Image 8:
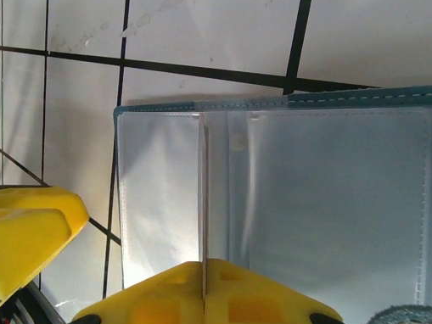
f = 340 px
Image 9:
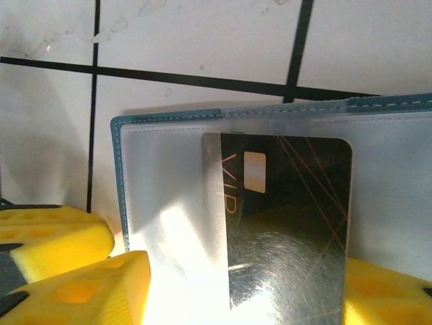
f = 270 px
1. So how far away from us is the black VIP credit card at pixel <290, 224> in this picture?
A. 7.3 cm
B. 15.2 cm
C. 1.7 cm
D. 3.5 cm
A
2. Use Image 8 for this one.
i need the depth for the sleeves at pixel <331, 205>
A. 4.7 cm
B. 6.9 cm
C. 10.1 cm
C
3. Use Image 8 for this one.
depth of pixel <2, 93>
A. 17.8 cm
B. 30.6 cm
B
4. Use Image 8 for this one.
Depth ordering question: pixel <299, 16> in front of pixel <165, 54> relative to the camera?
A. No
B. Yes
B
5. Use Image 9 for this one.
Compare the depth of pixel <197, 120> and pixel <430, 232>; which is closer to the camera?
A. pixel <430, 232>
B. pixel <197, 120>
A
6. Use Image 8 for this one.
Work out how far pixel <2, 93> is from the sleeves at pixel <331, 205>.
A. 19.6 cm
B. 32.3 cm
B
